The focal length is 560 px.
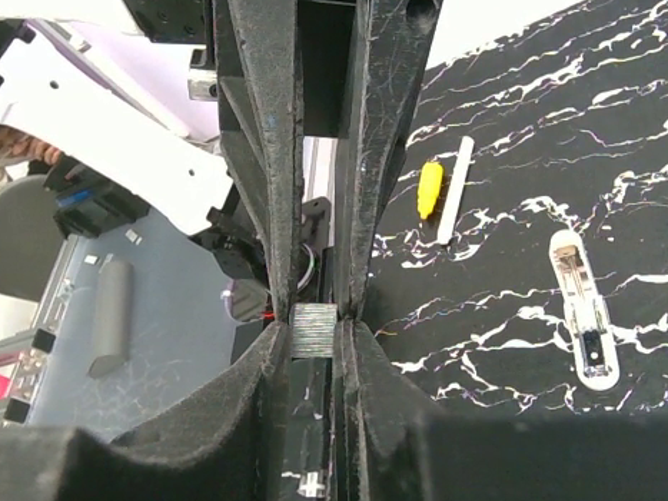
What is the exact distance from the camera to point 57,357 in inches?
31.97

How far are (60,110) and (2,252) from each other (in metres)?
0.980

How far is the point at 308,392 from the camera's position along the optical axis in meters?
0.532

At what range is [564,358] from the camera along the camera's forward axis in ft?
1.355

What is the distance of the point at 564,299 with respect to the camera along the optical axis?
40.5 centimetres

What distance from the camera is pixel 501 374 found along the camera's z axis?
1.423 ft

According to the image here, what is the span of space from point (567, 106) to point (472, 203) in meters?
0.130

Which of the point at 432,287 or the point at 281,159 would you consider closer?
the point at 281,159

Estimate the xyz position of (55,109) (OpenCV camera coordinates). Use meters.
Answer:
(-0.208, -0.105, 0.425)

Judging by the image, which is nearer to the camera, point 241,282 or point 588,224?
point 588,224

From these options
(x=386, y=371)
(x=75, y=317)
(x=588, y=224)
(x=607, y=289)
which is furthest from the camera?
(x=75, y=317)

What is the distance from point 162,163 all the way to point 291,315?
1.174ft

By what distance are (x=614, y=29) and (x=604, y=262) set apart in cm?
26.6

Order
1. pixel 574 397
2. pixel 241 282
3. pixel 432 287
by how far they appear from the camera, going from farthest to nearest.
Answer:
pixel 241 282, pixel 432 287, pixel 574 397

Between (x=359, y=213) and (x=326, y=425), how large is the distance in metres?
0.395

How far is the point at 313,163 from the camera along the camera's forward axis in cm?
71.2

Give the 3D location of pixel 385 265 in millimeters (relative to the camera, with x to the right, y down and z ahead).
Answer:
(51, 15, 558)

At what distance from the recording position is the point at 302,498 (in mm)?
475

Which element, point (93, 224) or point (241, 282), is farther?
point (93, 224)

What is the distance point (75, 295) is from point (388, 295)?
1.852 ft

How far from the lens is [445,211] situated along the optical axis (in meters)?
0.542

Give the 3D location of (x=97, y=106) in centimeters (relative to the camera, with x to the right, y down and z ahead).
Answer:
(-18.4, -11.2, 44.4)

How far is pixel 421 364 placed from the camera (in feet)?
1.567
